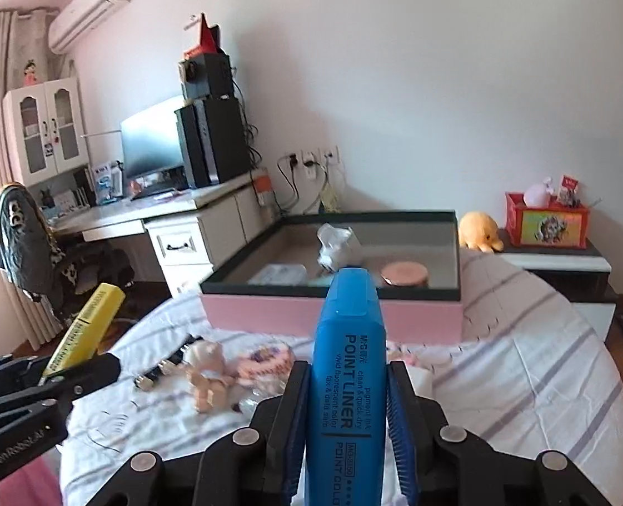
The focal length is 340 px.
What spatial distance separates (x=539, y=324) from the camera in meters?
0.276

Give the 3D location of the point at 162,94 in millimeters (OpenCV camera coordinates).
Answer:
(-855, -904, 1660)

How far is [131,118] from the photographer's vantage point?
62.53 inches

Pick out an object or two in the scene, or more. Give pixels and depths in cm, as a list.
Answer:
- bed [519,378]: 22.3 cm

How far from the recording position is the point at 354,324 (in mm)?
112

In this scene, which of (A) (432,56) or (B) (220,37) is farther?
(B) (220,37)

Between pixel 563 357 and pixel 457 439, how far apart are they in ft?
0.814

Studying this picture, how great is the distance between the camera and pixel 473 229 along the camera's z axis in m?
1.109

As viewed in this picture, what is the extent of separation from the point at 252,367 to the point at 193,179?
1.243 m

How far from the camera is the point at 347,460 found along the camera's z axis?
8.2cm

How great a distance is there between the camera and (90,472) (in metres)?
0.195

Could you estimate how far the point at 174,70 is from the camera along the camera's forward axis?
5.178 feet

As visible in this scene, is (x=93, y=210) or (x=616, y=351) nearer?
(x=616, y=351)

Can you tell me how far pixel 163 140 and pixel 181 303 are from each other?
141.2cm

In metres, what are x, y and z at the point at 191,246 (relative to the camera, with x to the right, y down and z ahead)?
(-0.455, -0.032, 1.245)

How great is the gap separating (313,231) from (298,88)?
3.653ft

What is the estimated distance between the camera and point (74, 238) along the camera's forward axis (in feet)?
5.057

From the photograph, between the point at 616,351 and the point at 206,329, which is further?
the point at 616,351
